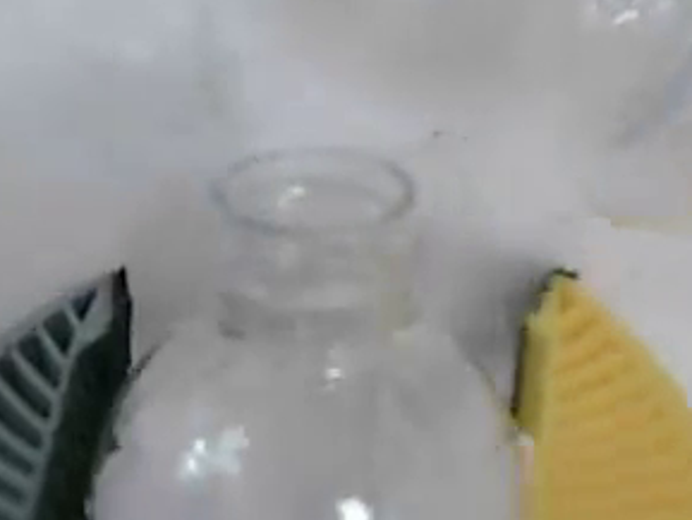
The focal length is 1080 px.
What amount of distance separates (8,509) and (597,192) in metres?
0.076

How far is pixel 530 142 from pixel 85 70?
0.053 metres

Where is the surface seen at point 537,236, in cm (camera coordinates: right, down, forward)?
(2.3, -0.3, 13.5)

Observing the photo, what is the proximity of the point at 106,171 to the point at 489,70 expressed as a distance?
0.047m

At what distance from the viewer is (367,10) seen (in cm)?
12.1

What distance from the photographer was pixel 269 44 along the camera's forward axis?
0.123m

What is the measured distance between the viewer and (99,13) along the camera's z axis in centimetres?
11.9

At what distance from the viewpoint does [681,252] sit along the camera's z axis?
0.136m

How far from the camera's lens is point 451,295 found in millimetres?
138

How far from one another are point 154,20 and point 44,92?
0.016 metres

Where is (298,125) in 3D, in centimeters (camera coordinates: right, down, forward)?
(-0.6, -1.6, 12.7)

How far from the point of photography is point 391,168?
129mm

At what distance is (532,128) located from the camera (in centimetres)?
12.9

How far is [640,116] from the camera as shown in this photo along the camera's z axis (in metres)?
0.126

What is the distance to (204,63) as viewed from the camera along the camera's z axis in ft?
0.402

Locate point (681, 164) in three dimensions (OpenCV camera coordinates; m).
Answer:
(0.038, -0.011, 0.129)

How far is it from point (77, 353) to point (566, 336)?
0.169 ft
